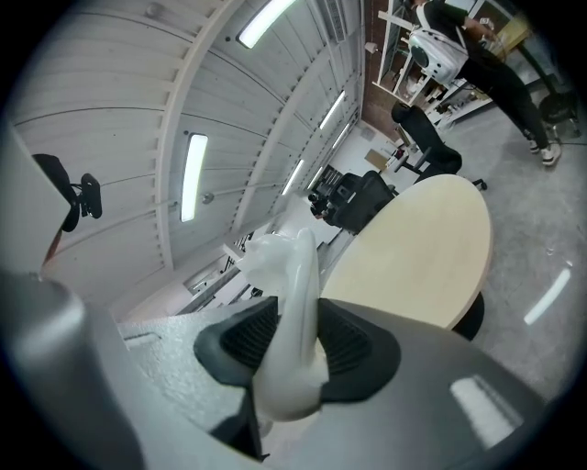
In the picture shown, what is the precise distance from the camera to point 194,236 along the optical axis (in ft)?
7.483

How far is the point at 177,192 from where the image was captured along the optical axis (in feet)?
4.773

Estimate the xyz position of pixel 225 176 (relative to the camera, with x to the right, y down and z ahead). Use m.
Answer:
(-1.232, -0.900, 2.090)

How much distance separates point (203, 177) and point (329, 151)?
4.822m

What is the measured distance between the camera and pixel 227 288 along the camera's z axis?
15.802 ft

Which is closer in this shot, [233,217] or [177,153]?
[177,153]

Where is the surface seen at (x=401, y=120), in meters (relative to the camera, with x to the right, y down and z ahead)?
(0.906, -0.970, 0.867)

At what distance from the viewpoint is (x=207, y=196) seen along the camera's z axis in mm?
1606

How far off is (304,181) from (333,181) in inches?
47.01

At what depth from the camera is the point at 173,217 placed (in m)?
1.616

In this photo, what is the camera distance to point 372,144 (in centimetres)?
496.0

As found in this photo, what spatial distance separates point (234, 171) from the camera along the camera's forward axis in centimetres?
219.2

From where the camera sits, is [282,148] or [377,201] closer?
[377,201]

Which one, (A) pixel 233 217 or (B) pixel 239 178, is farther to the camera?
(A) pixel 233 217

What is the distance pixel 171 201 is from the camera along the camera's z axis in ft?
4.653

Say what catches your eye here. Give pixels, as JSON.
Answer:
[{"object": "soap dish", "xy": [292, 307]}, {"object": "bare tabletop", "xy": [417, 243]}]

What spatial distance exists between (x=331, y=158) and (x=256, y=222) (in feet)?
13.511

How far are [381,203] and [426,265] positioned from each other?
0.729m
